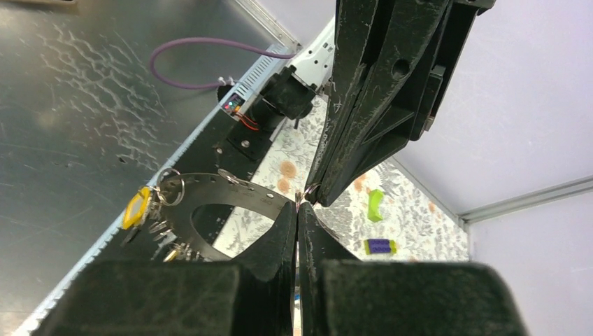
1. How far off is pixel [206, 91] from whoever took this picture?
Seen from the camera, pixel [206, 91] lies at a depth of 0.575 meters.
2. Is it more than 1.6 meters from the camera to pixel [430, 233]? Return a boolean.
False
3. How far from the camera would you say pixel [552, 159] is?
In this image, the depth of pixel [552, 159] is roughly 0.799 meters.
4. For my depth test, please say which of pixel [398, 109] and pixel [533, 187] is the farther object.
Of pixel [398, 109] and pixel [533, 187], the one farther from the camera is pixel [533, 187].
